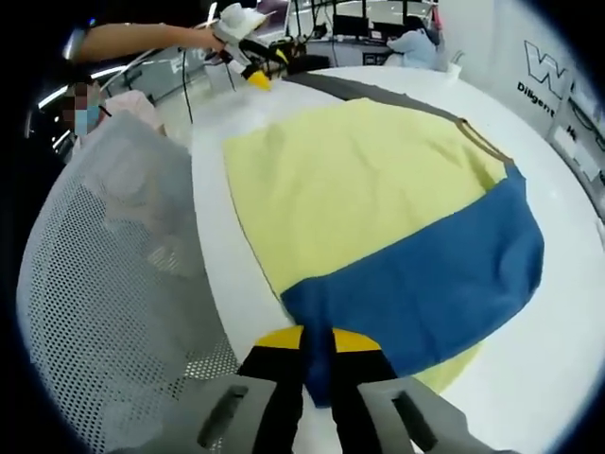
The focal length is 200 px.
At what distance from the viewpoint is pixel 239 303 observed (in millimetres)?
140

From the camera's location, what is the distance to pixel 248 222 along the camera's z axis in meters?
0.175

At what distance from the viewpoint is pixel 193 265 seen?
160 millimetres

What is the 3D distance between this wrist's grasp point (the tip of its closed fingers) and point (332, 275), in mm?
31

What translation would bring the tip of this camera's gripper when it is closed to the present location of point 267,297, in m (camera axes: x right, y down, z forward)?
(-0.045, -0.010, 0.014)

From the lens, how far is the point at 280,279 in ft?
0.477

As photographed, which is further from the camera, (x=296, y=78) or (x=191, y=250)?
(x=296, y=78)

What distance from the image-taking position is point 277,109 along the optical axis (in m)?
0.305

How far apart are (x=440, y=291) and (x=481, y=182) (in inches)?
6.49

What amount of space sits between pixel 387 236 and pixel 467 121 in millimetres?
362

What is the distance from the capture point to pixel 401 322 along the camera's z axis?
12.0cm

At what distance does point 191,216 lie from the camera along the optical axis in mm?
190

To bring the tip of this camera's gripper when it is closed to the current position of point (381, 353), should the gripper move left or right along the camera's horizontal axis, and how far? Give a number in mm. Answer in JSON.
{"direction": "right", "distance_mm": 21}

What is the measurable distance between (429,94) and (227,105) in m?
0.504

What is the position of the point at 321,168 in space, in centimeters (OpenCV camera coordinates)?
(0.8, -7.1, 20.1)

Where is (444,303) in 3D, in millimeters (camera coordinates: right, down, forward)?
(99, 50, 122)

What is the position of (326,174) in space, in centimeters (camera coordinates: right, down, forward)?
(1.3, -6.3, 19.5)

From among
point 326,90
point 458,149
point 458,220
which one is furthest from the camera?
point 326,90

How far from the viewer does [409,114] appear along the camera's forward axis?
0.265 meters

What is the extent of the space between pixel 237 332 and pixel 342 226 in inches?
4.64

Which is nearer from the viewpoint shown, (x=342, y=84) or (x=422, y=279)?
(x=422, y=279)

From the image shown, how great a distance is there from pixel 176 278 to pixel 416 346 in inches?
7.94

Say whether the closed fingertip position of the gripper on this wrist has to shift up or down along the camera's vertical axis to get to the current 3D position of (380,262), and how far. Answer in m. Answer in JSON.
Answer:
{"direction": "up", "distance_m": 0.036}

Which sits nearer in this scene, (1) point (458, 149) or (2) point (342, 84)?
(1) point (458, 149)

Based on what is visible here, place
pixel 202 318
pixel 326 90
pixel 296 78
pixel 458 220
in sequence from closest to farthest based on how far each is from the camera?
1. pixel 202 318
2. pixel 458 220
3. pixel 326 90
4. pixel 296 78

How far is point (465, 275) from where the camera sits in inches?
5.11

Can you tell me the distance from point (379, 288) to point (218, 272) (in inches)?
5.09
